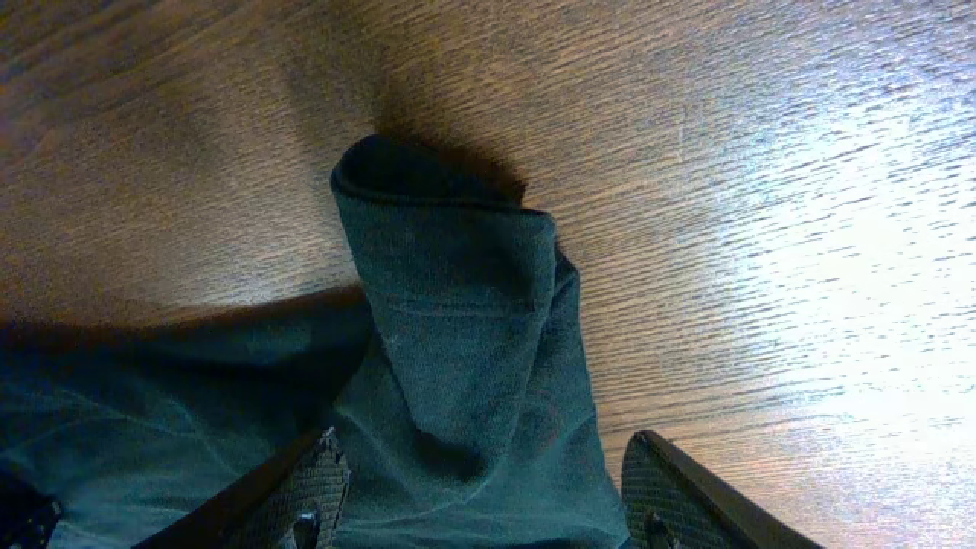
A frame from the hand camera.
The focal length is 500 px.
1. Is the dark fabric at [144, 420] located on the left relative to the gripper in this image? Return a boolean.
True
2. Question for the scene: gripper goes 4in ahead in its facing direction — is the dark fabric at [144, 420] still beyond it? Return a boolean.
False
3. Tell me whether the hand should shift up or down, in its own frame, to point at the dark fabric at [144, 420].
Down
